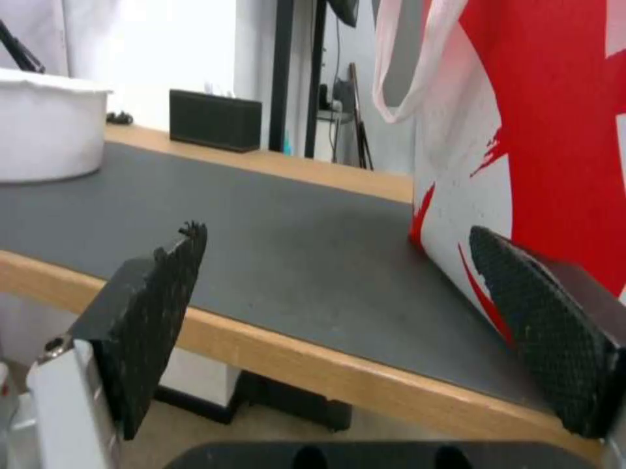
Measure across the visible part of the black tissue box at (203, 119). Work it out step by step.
True span ≈ 22.8 cm
Endpoints: (169, 114), (260, 128)
Span in pixels = √((260 - 169)² + (128 - 114)²) = 92 px
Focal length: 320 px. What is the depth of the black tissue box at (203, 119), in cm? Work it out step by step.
Distance = focal length × true span / span in pixels = 320 × 22.8 / 92 = 79.3 cm
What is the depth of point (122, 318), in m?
0.08
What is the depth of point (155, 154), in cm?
64.1
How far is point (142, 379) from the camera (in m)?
0.08
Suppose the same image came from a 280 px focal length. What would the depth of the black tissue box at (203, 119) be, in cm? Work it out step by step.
Distance = focal length × true span / span in pixels = 280 × 22.8 / 92 = 69.4 cm
